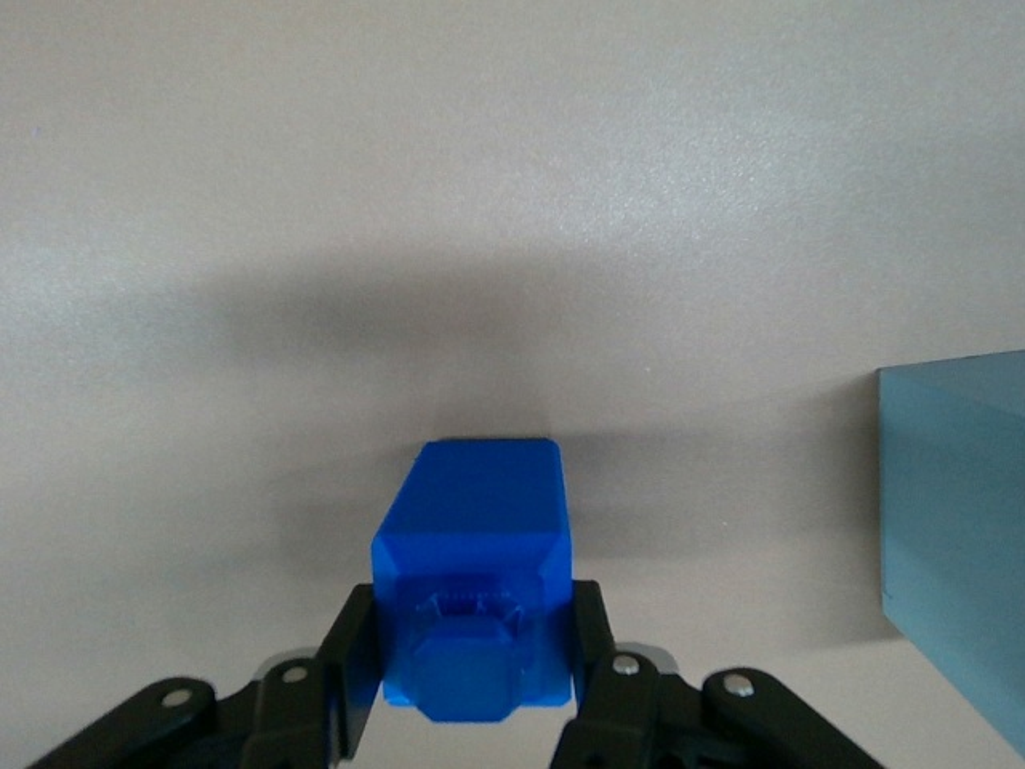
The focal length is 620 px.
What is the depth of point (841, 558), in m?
0.214
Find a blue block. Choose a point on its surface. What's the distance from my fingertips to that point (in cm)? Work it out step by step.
Where the fingertips would meet: at (480, 597), depth: about 15.5 cm
Blue block: at (952, 415), depth: about 16.6 cm
Ahead = object depth - fingertip depth = 16.6 - 15.5 = 1.1 cm
Right of the fingertips: about 12.7 cm
Down from the fingertips: about -4.5 cm
Distance = sqrt(ahead^2 + right^2 + down^2) = sqrt(1.1^2 + 12.7^2 + (-4.5)^2) = 13.5 cm
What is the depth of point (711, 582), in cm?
21.8
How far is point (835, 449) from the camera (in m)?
0.206
